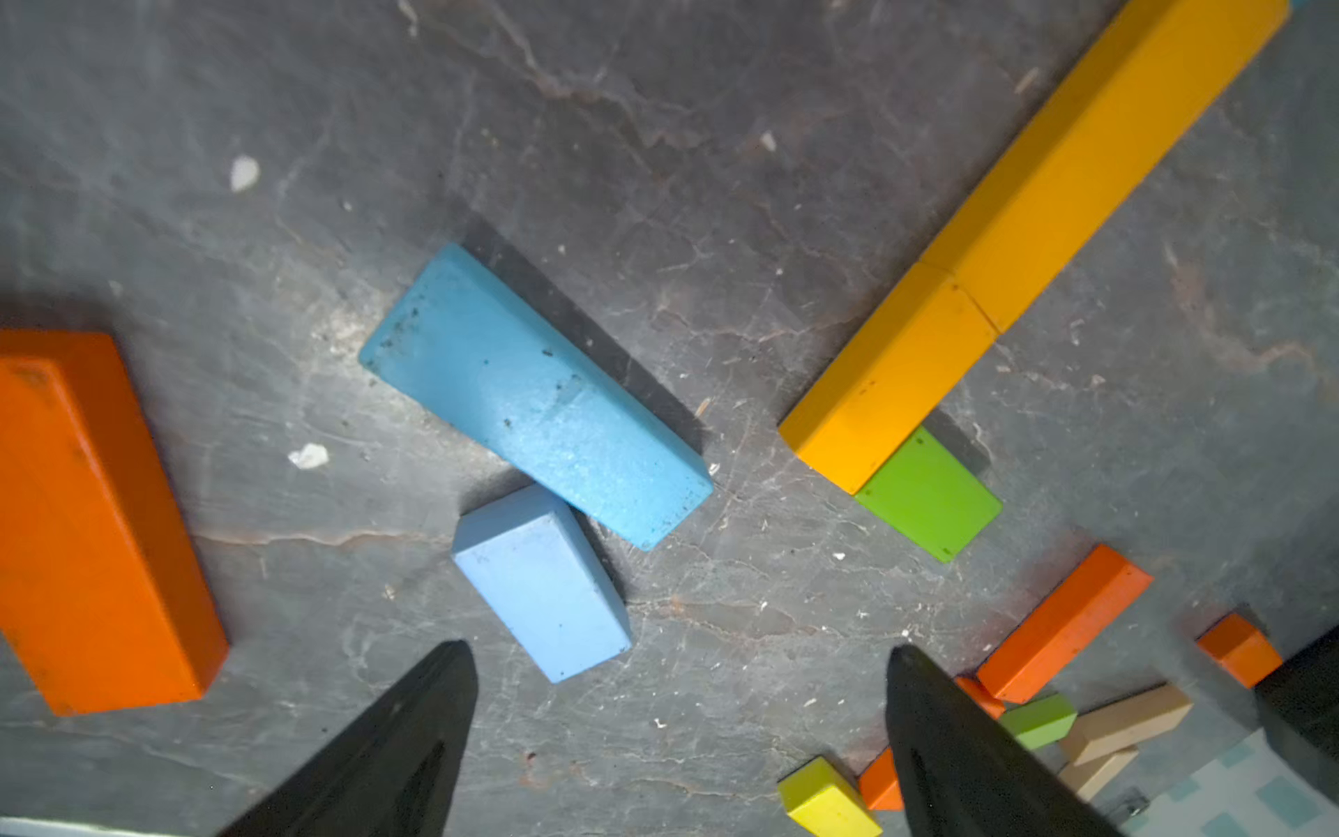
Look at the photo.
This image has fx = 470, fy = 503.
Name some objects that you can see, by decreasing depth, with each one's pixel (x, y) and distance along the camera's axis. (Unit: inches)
1. beige wooden block: [1086, 780]; 13.6 in
2. beige wooden block: [1106, 730]; 12.1 in
3. green wooden block: [1036, 724]; 10.9 in
4. orange wooden block: [1102, 586]; 8.6 in
5. green wooden block: [922, 490]; 6.0 in
6. yellow wooden block: [918, 343]; 5.0 in
7. blue wooden block: [525, 552]; 4.9 in
8. yellow wooden block: [1159, 65]; 4.3 in
9. blue wooden block: [460, 343]; 3.9 in

